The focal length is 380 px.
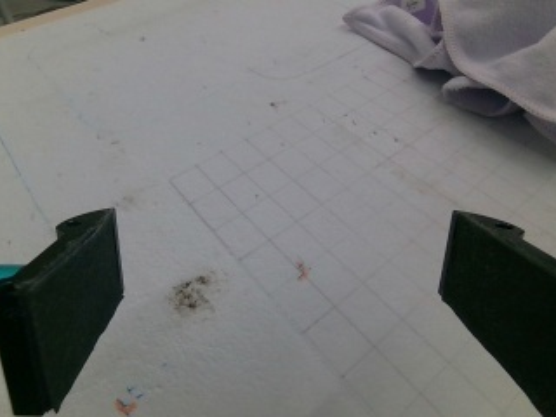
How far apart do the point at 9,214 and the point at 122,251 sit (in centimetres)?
7.5

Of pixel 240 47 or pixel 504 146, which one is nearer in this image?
pixel 504 146

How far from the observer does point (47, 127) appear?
25.0cm

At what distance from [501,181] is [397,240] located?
8.4 cm

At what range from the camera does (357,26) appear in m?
0.352

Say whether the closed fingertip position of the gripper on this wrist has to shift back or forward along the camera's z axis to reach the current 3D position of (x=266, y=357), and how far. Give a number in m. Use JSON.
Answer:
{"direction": "forward", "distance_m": 0.048}

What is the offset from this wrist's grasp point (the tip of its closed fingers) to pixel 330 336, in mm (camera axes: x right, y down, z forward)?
(24, 49, 56)

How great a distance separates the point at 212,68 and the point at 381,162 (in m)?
0.158

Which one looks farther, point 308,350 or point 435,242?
point 435,242

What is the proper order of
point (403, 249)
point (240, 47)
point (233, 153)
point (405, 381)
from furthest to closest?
point (240, 47)
point (233, 153)
point (403, 249)
point (405, 381)

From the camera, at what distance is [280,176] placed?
231 millimetres

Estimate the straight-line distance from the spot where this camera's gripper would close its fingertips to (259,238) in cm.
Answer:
8.8

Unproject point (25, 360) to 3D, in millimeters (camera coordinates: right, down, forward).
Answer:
(-43, 26, 60)

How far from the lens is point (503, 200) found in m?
0.227

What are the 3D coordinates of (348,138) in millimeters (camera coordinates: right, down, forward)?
(46, -47, 256)

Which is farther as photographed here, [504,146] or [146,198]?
[504,146]

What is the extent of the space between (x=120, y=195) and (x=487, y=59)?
26.8 cm

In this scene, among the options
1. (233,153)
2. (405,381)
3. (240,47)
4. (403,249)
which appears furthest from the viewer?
(240,47)

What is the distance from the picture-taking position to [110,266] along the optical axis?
9.0cm

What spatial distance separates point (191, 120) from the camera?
26.1 centimetres

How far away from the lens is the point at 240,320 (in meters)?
0.172

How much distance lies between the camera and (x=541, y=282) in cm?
7.3

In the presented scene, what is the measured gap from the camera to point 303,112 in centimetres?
27.2

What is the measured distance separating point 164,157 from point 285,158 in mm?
78

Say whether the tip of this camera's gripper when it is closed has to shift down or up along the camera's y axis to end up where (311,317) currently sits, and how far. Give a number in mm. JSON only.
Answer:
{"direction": "down", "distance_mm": 42}

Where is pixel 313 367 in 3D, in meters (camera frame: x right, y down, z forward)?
(0.015, 0.067, 0.161)

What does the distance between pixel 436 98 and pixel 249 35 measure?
170mm
